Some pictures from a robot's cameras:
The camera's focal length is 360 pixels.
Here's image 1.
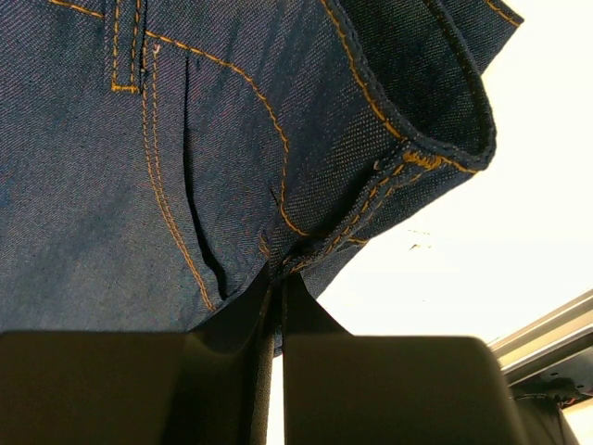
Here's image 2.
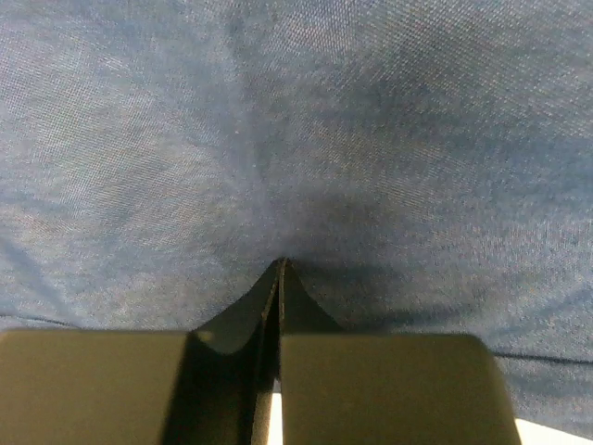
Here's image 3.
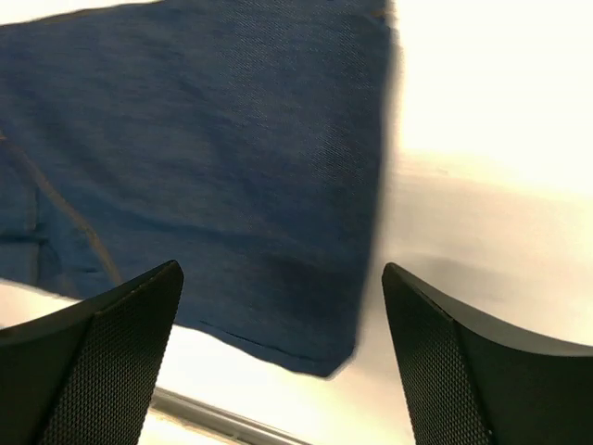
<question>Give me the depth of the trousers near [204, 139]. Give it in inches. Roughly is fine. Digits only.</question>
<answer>9</answer>
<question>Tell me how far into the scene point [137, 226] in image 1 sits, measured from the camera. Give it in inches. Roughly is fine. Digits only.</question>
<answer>8</answer>
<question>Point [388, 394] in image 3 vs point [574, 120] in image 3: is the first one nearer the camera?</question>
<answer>nope</answer>
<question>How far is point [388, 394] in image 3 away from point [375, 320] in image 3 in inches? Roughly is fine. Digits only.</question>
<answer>2</answer>
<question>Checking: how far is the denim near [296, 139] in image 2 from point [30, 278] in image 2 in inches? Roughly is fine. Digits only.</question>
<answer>6</answer>
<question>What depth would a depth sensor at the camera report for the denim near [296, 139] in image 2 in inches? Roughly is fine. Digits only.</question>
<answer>5</answer>
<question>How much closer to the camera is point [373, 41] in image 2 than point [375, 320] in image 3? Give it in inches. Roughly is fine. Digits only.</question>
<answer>5</answer>
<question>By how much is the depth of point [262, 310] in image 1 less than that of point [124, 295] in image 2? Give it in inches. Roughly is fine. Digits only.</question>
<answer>3</answer>
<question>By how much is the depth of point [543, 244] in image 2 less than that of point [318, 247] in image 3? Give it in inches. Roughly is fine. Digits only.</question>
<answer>4</answer>
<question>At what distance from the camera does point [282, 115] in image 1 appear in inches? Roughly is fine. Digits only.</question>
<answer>5</answer>
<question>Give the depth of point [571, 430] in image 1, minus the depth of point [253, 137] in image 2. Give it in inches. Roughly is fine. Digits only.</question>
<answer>7</answer>
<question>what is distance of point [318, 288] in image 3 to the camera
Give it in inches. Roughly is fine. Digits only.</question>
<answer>9</answer>
